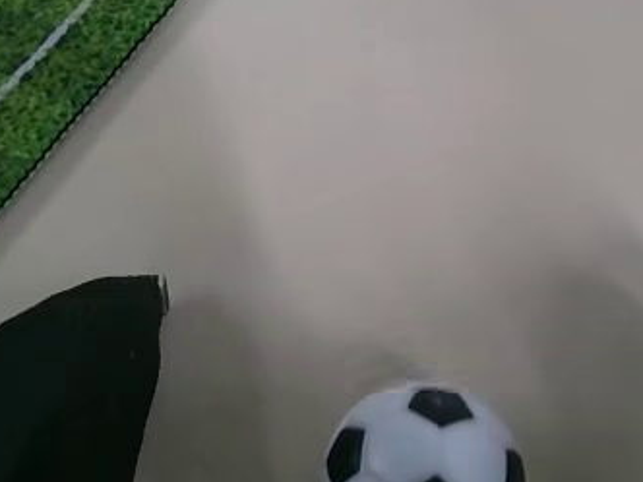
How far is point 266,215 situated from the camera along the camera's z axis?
0.112 metres

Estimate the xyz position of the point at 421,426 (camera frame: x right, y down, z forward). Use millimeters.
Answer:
(10, 18, 74)

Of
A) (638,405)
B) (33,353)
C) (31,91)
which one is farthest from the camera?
(31,91)

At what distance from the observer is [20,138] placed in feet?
0.373

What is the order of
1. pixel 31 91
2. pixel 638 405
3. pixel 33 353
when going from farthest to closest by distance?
pixel 31 91 > pixel 638 405 > pixel 33 353

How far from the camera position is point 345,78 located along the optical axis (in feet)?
0.409

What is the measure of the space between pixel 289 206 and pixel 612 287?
0.048 metres

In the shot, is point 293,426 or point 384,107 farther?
point 384,107

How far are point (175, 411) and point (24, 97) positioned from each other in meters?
0.054

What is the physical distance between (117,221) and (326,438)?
0.139ft

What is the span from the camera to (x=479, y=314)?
10.4 centimetres

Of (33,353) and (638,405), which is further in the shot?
(638,405)

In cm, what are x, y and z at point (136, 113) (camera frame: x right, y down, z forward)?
(-2.8, -2.0, 12.0)

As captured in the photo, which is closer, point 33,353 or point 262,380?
point 33,353

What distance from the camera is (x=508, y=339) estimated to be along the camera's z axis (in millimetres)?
102

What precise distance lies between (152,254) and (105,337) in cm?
3.0

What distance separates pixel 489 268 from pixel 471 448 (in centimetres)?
4.0

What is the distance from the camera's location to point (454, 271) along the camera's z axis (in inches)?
4.24

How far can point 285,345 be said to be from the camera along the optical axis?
0.335 ft

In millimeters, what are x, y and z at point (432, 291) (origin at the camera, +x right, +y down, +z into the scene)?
(16, 7, 106)

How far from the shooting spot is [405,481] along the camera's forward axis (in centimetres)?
7.2

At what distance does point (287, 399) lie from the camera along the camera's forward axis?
0.098 metres

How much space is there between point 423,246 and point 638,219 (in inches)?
1.31
